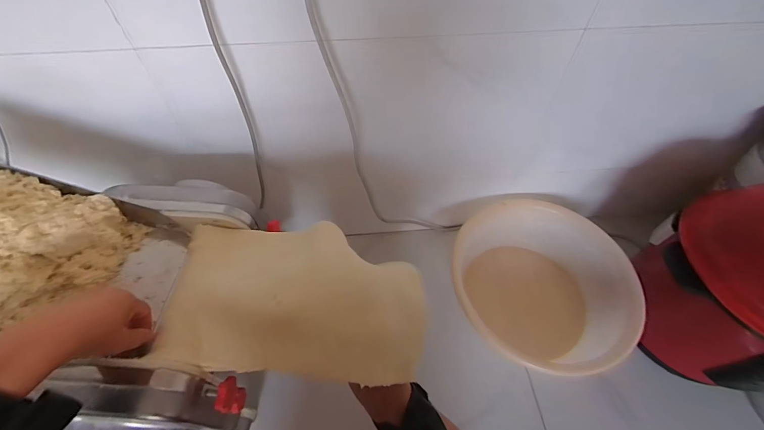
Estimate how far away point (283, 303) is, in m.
0.373
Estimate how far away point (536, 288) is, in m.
0.642
